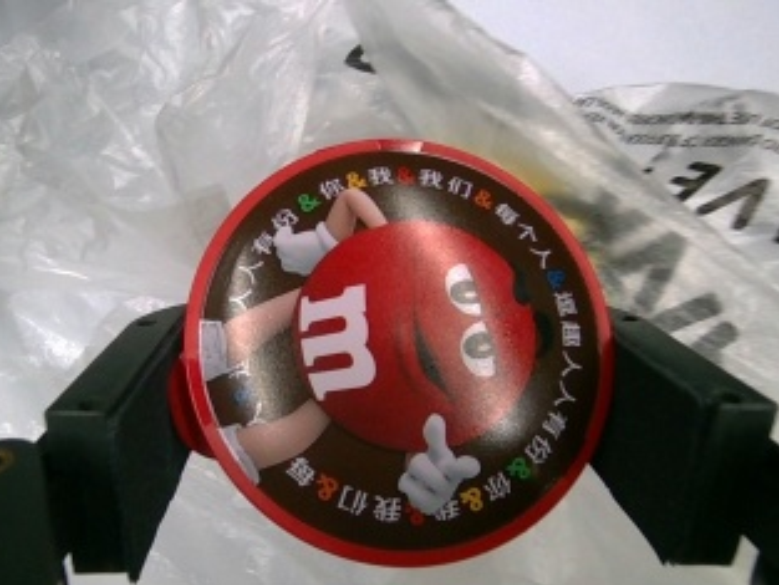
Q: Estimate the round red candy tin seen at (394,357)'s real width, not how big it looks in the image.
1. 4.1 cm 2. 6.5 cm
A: 2. 6.5 cm
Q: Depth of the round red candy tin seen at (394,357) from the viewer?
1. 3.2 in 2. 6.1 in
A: 1. 3.2 in
